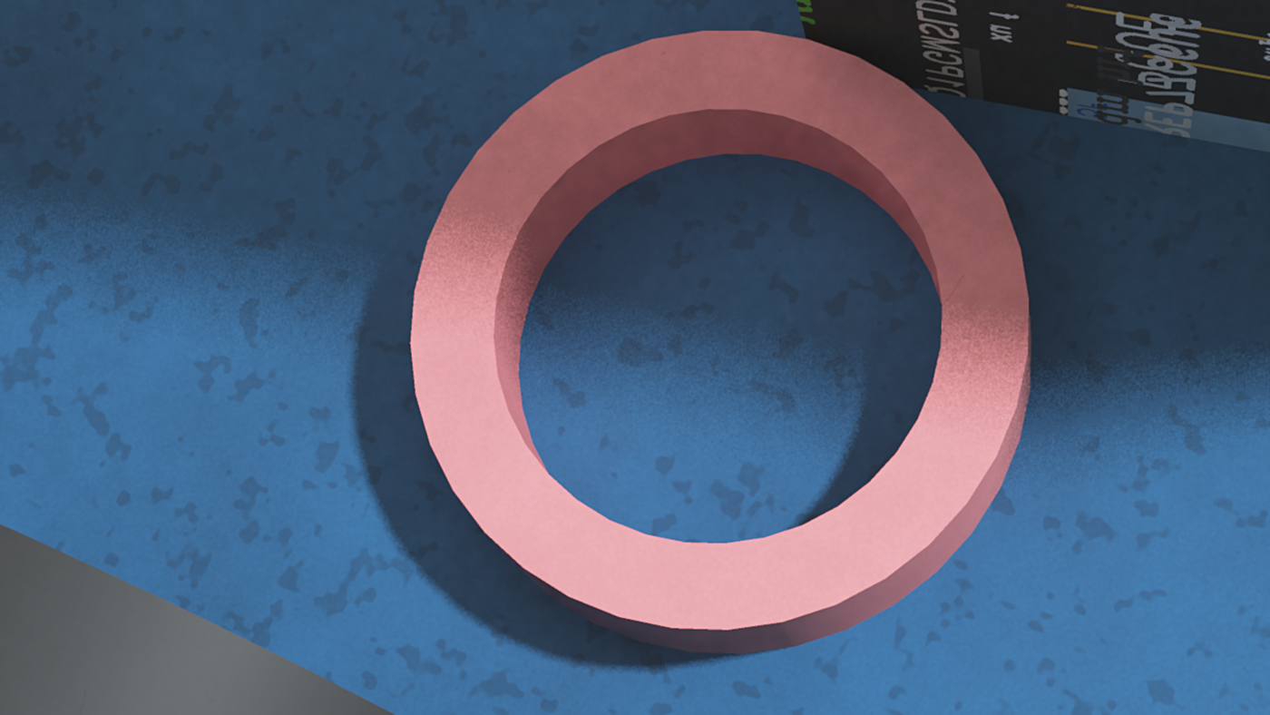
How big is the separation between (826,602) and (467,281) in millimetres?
83

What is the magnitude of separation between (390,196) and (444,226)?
0.032 meters

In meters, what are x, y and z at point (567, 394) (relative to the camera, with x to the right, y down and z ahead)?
(-0.012, 0.006, 0.542)

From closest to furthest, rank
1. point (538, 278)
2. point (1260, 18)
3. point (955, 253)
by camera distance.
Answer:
point (1260, 18), point (955, 253), point (538, 278)

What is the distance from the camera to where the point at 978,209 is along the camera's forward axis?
1.690ft

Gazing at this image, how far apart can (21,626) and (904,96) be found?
200 mm

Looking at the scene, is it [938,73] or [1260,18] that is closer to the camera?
[1260,18]

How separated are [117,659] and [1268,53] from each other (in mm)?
215

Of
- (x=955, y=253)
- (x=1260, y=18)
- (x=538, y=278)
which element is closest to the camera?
(x=1260, y=18)

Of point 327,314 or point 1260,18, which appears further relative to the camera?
point 327,314

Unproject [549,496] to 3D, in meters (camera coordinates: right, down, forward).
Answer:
(-0.014, 0.023, 0.513)

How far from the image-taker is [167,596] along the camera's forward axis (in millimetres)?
543

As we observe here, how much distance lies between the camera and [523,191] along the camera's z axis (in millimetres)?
527

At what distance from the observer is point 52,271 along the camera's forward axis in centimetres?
56.2

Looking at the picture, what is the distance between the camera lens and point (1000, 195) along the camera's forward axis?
515mm

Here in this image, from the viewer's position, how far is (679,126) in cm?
53.3

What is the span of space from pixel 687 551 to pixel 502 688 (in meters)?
0.046

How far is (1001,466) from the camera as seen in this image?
1.697 ft

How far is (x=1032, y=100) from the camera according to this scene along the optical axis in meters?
0.538

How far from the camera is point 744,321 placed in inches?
21.30

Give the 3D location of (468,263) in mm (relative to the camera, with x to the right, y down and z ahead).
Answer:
(-28, -16, 525)

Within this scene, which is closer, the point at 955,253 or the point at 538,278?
the point at 955,253

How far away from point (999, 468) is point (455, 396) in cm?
9.2
